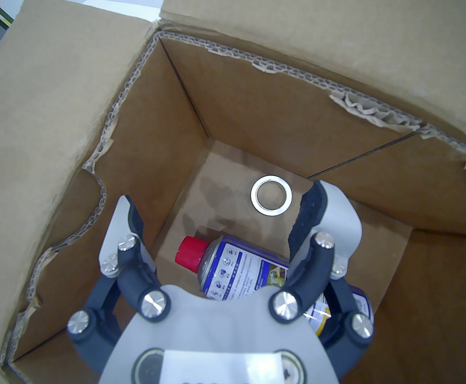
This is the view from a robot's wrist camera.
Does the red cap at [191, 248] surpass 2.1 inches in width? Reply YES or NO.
NO.
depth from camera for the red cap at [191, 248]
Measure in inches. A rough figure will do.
Maybe 7 inches.
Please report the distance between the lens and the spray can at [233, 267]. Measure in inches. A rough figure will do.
Looks like 6 inches.
